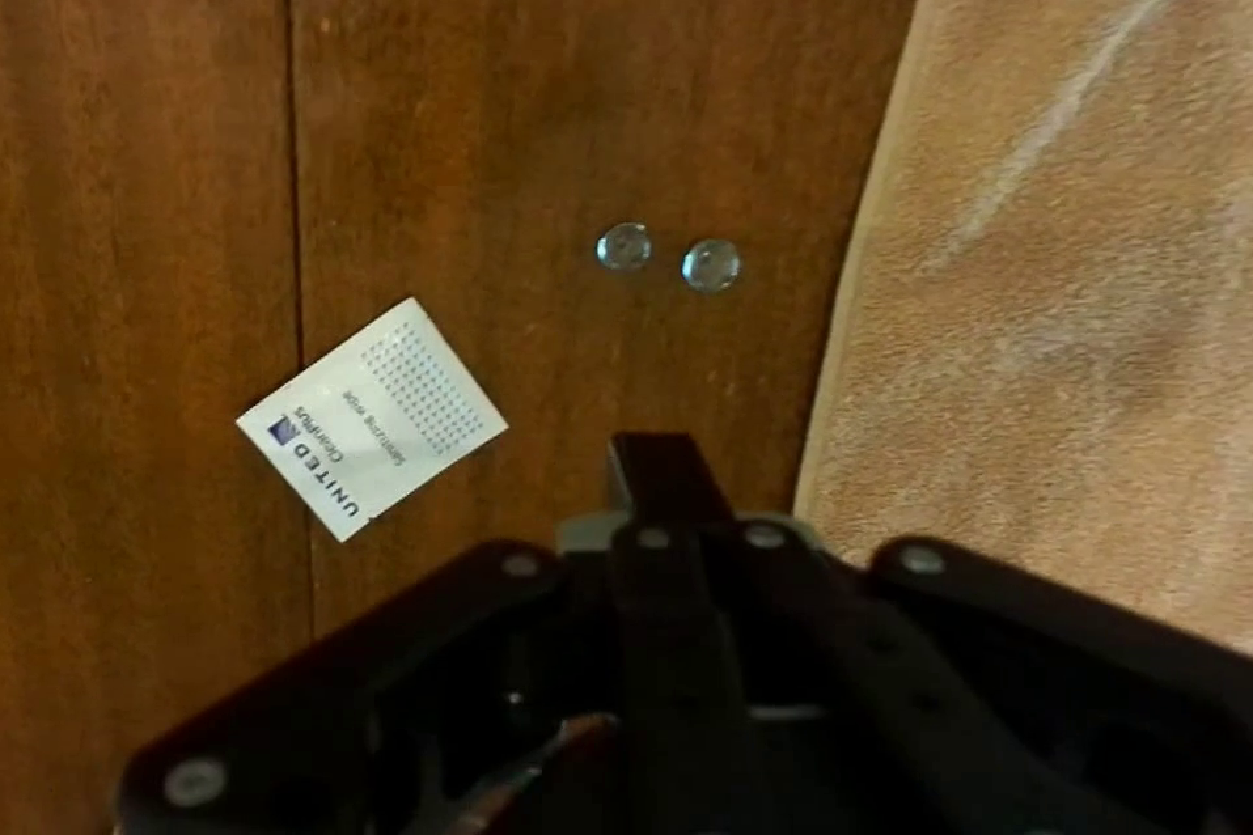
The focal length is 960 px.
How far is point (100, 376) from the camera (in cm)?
34.3
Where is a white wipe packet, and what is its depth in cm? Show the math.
Location: (382, 414)
Edge pixels: (288, 481), (458, 361)
Size in pixels = √((458 - 288)² + (481 - 361)²) = 208 px
Actual size ≈ 7.9 cm
Distance from the camera = focal length × actual size / size in pixels = 960 × 7.9 / 208 = 36.5 cm
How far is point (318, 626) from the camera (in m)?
0.39
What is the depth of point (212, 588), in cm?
37.6
